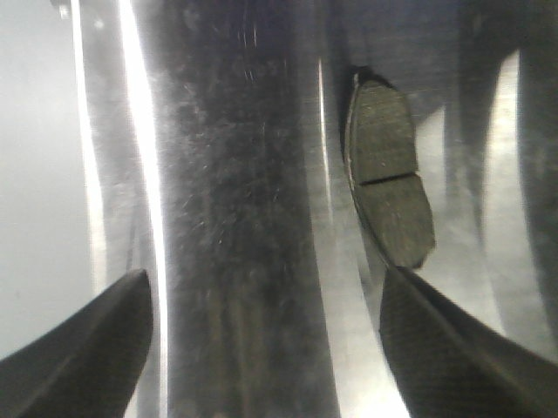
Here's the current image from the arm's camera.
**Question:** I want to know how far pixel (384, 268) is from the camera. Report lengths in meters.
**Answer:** 0.239

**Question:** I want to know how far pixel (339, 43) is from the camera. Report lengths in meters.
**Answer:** 0.251

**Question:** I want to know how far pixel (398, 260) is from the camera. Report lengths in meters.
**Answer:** 0.236

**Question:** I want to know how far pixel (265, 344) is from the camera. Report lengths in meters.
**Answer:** 0.236

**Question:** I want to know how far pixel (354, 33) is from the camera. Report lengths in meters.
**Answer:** 0.252

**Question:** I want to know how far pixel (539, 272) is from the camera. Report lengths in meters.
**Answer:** 0.247

